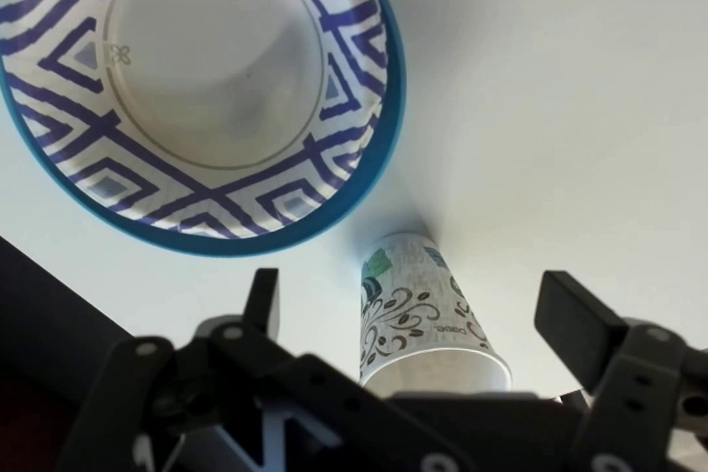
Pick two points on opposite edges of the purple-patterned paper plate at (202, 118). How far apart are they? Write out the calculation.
Real span ≈ 17.2 cm
Edges: (17, 128), (400, 128)
Apparent span = 400 − 17 = 383 px
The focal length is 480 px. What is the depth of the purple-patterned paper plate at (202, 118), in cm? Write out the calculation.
Distance from the camera = focal length × real span / apparent span = 480 × 17.2 / 383 = 21.6 cm
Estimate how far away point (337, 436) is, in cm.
7.8
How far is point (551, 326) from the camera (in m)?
0.15
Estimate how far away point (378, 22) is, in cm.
18.3
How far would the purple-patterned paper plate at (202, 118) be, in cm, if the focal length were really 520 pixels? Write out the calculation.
Distance from the camera = focal length × real span / apparent span = 520 × 17.2 / 383 = 23.4 cm
